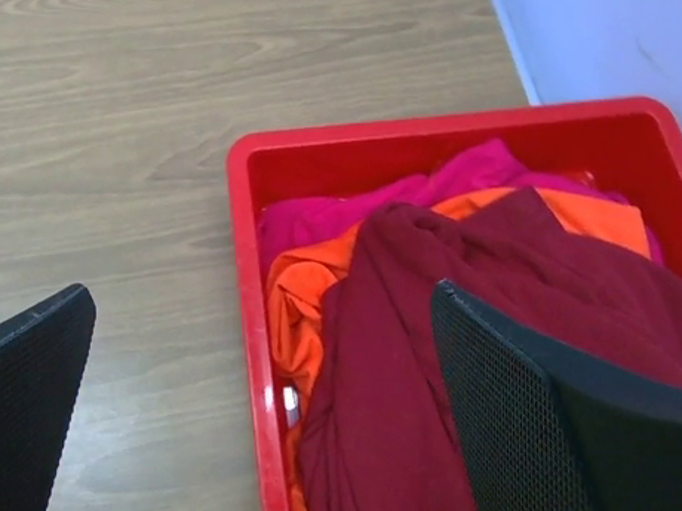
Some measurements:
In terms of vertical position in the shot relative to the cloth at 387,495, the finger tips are further up.
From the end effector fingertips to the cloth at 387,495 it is 19.6 cm.
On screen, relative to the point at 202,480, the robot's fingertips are higher.
